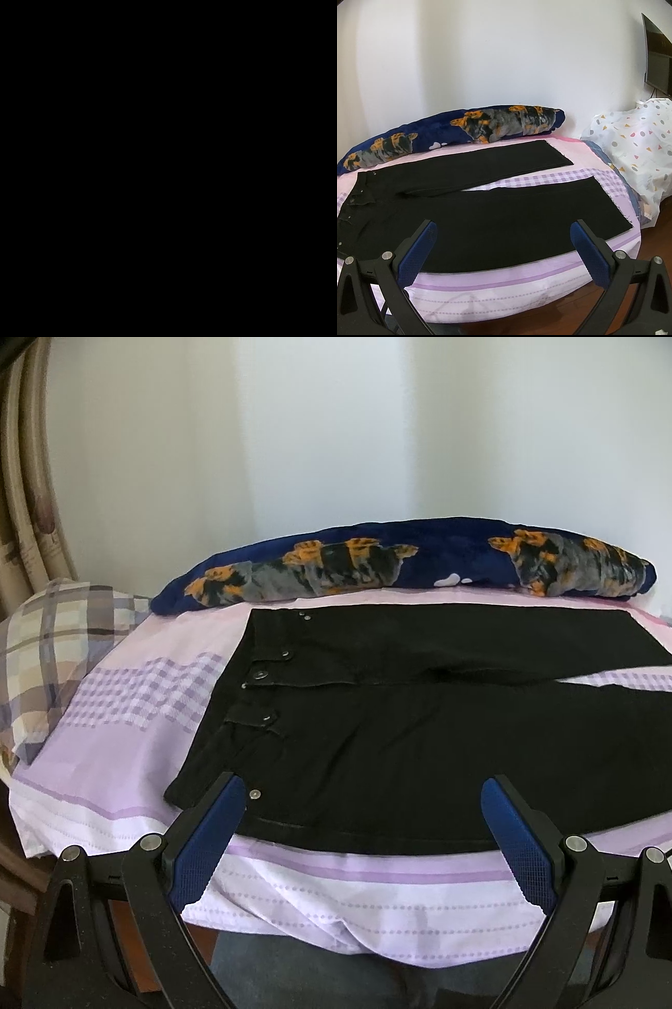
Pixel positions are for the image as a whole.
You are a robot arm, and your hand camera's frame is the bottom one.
[request] Determine whether the surface at (312,587) or the bed @ (361,879) is closer to the camera.
[reply] bed @ (361,879)
[request] So is the surface at (154,545) further from the camera than 0.4 m, would you say? Yes or no?
[reply] Yes
[request] Is the surface at (99,707) further back in the scene than the surface at (224,924)? Yes or no?
[reply] Yes
[request] is the surface at (451,423) nearer to camera compared to the surface at (240,717)
Yes or no?
[reply] No
[request] How far is the surface at (253,913) from where the picture was taken in meters? Digits only.
[reply] 0.180
